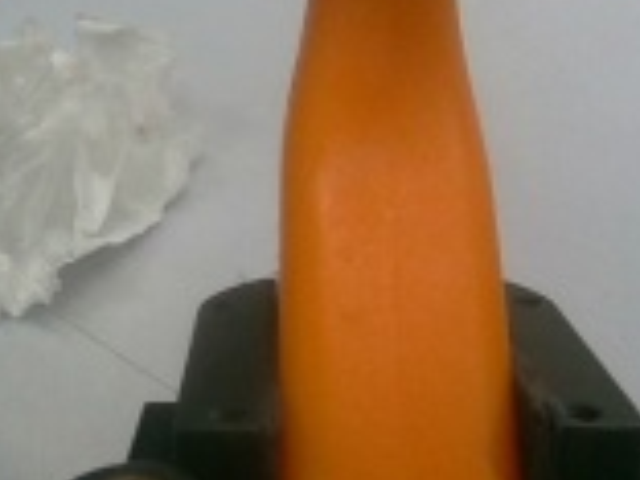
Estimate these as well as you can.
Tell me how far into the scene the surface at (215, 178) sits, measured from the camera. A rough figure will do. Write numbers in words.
Thirty centimetres
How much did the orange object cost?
Can't tell from the photo.
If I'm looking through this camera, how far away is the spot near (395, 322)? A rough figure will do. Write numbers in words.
Nine centimetres
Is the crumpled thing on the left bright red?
No, the crumpled thing on the left is whitish.
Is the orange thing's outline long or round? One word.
Long
